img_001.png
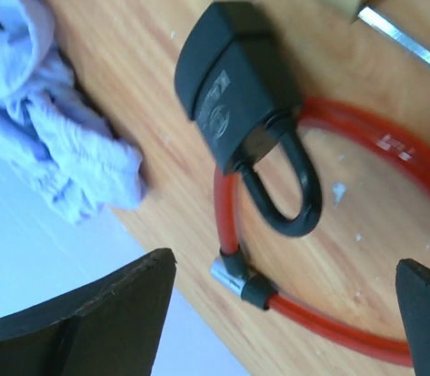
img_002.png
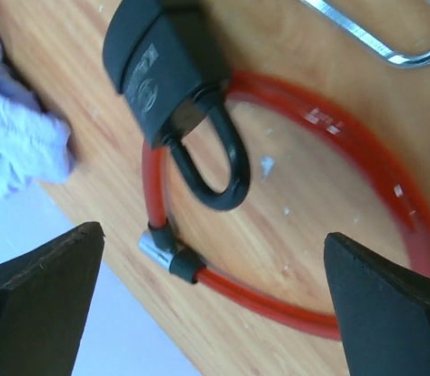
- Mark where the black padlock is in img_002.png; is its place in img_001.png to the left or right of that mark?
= right
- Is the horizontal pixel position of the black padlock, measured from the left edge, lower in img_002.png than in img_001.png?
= yes
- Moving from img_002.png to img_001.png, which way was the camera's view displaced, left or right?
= left
